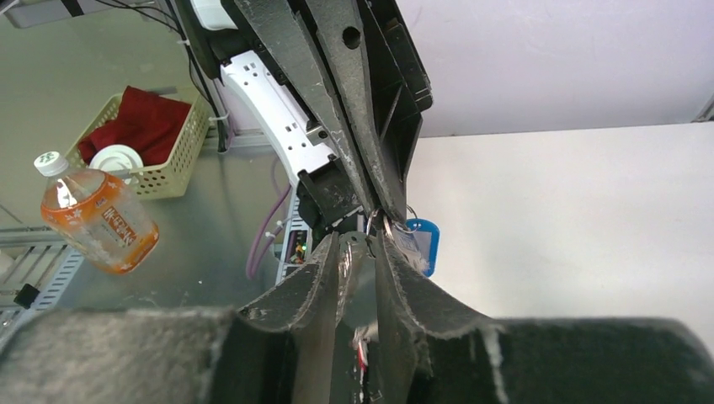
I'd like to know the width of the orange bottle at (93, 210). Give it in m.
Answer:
0.100 metres
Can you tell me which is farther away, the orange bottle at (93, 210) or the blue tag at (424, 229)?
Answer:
the orange bottle
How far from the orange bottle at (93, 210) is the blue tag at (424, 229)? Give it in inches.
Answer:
19.3 inches
